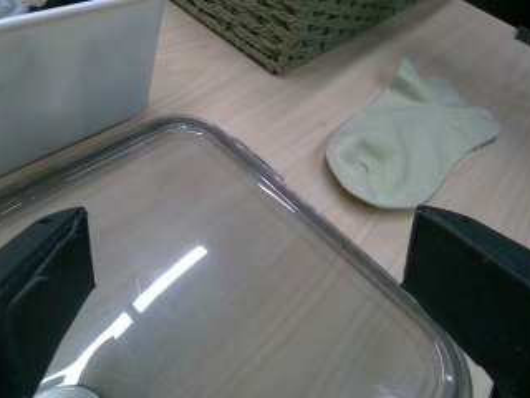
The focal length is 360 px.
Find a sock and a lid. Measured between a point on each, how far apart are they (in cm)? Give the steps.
Sock: at (395, 151), depth ≈ 24.2 cm
Lid: at (240, 307), depth ≈ 15.8 cm
Offset in the image plane ≈ 13.6 cm
Depth offset = 24.2 - 15.8 = 8.4 cm
Straight-line distance = √(offset in the image plane² + depth offset²) = √(13.6² + 8.4²) = 16.0 cm
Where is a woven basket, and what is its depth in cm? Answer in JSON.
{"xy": [282, 30], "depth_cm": 24.8}
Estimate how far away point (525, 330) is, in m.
0.06
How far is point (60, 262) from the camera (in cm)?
7.6
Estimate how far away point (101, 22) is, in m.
0.14
